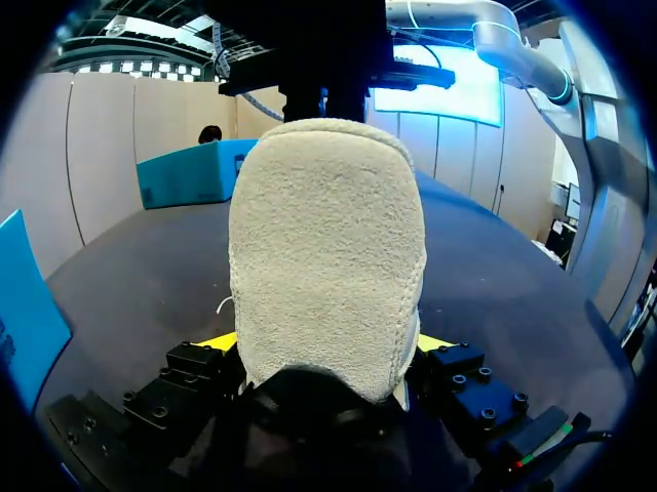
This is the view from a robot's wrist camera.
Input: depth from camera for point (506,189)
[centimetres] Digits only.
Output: 171.8
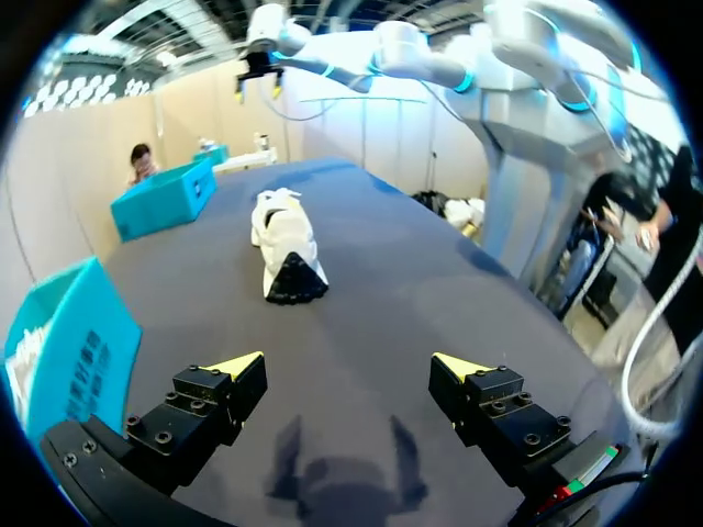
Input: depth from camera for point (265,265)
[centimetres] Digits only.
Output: 38.1
